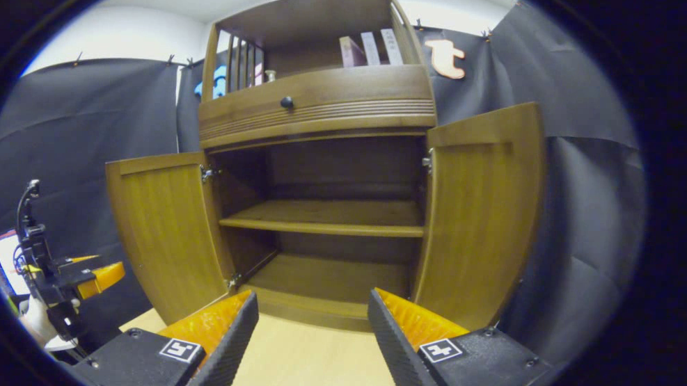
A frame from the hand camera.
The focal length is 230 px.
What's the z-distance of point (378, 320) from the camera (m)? 0.115 meters
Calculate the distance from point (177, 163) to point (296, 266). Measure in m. 0.609 meters
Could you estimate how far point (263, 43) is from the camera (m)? 0.744 meters
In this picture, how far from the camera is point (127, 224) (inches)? 12.1 inches
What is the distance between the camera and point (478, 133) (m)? 0.195 meters
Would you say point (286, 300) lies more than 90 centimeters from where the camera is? No
